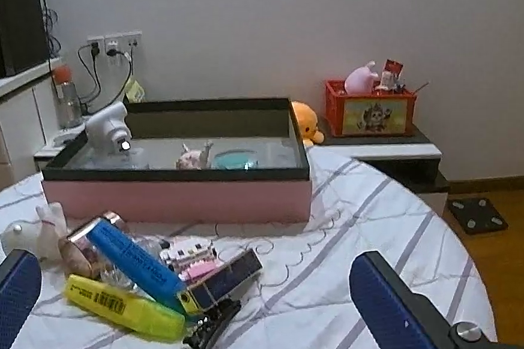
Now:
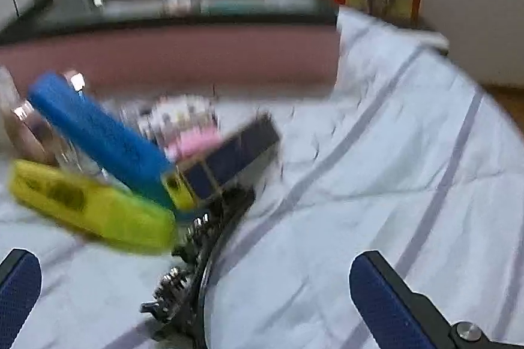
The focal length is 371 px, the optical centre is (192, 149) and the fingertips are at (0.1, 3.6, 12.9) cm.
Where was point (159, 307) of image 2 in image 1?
out of view
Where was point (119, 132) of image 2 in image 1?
[147, 259]
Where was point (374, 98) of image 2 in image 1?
[337, 231]
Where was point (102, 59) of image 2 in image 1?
[130, 198]
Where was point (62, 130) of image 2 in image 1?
[105, 255]
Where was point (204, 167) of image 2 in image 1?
[205, 286]
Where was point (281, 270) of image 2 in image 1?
out of view
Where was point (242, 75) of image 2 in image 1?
[236, 216]
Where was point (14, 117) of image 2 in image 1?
[67, 241]
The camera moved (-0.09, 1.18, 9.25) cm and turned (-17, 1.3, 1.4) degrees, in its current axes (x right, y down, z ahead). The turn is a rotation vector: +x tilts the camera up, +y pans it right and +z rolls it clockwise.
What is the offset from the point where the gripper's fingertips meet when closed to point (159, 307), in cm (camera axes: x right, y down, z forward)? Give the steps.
In image 1: out of view, so can't triangulate
Estimated depth ~ 13.4 cm
Right of the camera ~ -1.3 cm
Down from the camera ~ 6.1 cm
From the fingertips = (right, down, depth) - fingertips = (-1.3, 6.1, 13.4) - (0.1, 3.6, 12.9) = (-1.4, 2.5, 0.5) cm
Is that point where the fingertips would close? no
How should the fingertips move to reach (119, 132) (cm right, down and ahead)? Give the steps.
In image 1: (147, 259)
Lens distortion: small
Without the rotation = (147, 259) rotated by (17, -1.3, -1.4) degrees = (142, 147)
Disparity in x = 142 - 119 = 23 px
Pixels from centre = 142 - 192 = -50 px
Depth = (focal length * move right - pixels from centre * move ahead) / disparity = (371 * (-0.09) - (-50) * 9.25) / 23 = (-33.39 - (-462.5)) / 23 = 429.11 / 23 = 18.7 cm
Right of the camera = (x - centre x) * depth / focal length = (119 - 192) * 18.7 / 371 = -3.7 cm
Down from the camera = (y - centre y) * depth / focal length = (132 - 149) * 18.7 / 371 = -0.9 cm
From the fingertips = (right, down, depth) - fingertips = (-3.7, -0.9, 18.7) - (0.1, 3.6, 12.9) = (-3.8, -4.5, 5.8) cm
Is that point where the fingertips would close? no
